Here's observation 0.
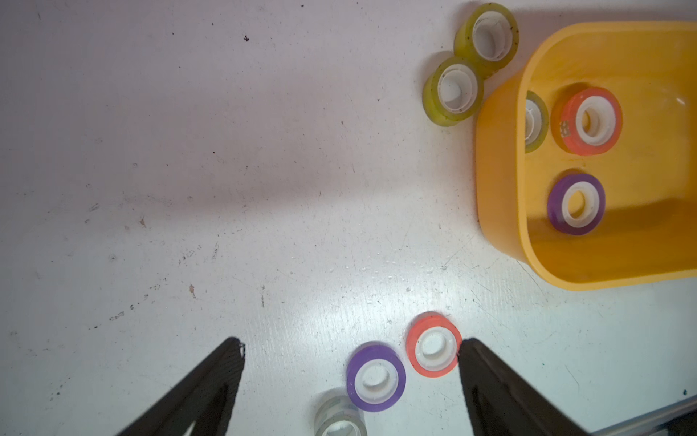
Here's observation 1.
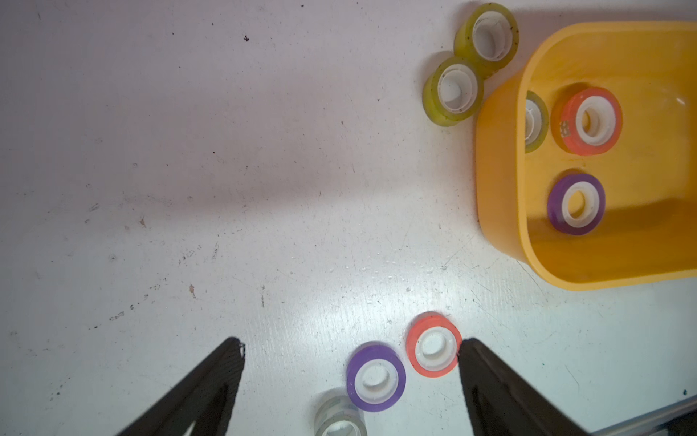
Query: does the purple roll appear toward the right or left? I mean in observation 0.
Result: right
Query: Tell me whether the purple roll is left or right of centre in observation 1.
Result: right
